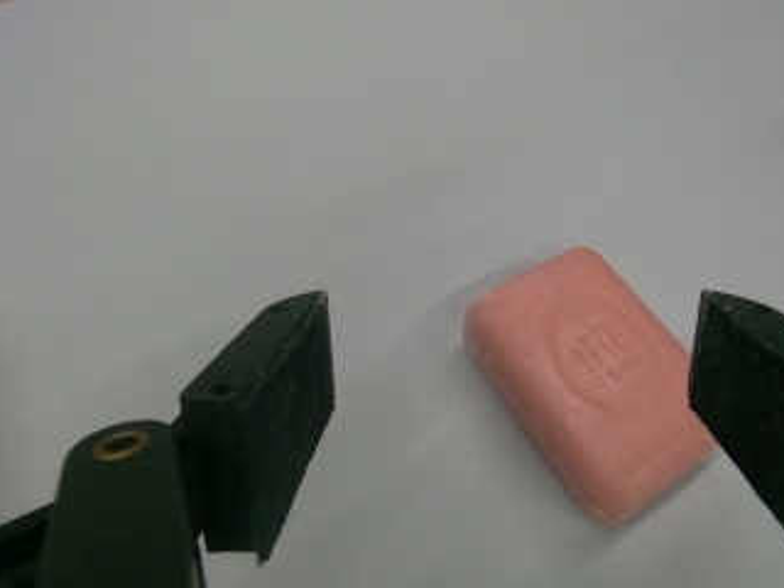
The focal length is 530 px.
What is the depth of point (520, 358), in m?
0.162
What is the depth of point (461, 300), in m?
0.201
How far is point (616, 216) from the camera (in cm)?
22.8
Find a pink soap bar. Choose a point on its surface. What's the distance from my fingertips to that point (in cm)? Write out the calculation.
Where the fingertips would meet: at (501, 329), depth: about 11.4 cm
Pink soap bar: at (584, 361), depth: about 16.0 cm
Ahead = object depth - fingertip depth = 16.0 - 11.4 = 4.6 cm
Right of the fingertips: about 2.9 cm
Down from the fingertips: about 1.3 cm
Total distance = sqrt(ahead^2 + right^2 + down^2) = sqrt(4.6^2 + 2.9^2 + 1.3^2) = 5.6 cm
